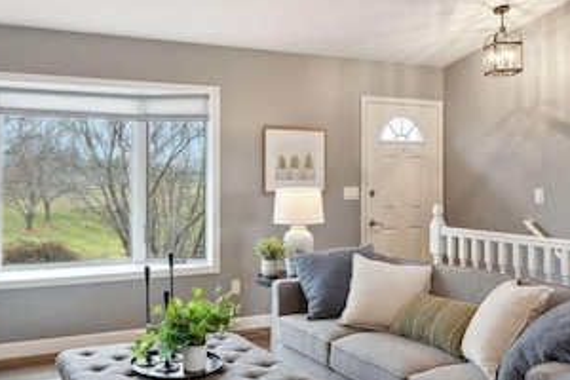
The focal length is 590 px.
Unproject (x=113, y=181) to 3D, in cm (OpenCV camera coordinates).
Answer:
(-149, -8, 492)

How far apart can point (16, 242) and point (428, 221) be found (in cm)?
389

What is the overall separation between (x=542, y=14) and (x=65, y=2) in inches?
153

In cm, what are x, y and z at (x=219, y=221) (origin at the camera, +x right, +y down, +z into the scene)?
(-58, 26, 501)

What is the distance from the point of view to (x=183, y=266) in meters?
4.91

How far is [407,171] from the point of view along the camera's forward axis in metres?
5.99

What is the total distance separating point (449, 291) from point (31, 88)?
132 inches

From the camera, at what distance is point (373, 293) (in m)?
3.49

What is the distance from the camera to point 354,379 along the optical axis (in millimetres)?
3097

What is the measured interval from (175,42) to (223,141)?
3.00 feet

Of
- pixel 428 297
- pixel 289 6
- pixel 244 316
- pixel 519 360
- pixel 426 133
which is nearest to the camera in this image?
pixel 519 360

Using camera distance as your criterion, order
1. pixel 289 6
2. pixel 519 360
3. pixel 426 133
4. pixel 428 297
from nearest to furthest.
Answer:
pixel 519 360 → pixel 428 297 → pixel 289 6 → pixel 426 133

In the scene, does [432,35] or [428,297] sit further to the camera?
[432,35]

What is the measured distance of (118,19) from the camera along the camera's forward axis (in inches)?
167

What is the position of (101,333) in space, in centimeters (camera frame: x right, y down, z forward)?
(-146, 113, 455)

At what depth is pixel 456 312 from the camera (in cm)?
311

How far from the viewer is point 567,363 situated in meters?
2.30

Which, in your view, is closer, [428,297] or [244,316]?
[428,297]

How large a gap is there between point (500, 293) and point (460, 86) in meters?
3.53

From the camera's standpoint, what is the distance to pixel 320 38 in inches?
201

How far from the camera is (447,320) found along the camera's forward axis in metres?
3.09

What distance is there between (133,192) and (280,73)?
168 centimetres
